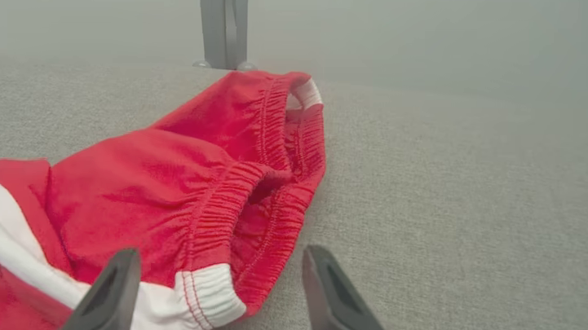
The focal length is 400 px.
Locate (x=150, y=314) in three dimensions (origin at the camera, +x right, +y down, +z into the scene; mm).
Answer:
(-49, 51, 127)

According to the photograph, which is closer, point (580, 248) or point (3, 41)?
point (580, 248)

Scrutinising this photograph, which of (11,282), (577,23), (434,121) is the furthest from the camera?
(577,23)

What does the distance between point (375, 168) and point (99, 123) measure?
207 mm

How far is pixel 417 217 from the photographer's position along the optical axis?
252mm

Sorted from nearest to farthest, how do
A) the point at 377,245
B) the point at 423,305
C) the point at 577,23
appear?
the point at 423,305 → the point at 377,245 → the point at 577,23

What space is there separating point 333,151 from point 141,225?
0.17 metres

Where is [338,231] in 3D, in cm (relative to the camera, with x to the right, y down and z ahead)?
(2.4, 3.8, 23.6)

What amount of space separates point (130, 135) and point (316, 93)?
0.13 meters

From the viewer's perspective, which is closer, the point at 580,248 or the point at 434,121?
the point at 580,248

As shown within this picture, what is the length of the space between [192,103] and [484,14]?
0.50 meters

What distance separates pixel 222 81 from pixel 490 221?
0.592 ft

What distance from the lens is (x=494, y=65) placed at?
0.65 meters

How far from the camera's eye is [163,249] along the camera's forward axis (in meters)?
0.14

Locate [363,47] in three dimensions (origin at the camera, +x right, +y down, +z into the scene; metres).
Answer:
(0.098, -0.173, 0.662)

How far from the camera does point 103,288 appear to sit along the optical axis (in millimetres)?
81

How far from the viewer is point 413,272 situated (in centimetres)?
21.8

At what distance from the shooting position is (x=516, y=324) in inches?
7.97

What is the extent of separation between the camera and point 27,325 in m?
0.14

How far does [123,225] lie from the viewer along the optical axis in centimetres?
15.4

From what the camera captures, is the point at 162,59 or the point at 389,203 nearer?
the point at 389,203

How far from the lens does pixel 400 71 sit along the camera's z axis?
2.215 feet

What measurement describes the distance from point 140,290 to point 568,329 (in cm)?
20.0
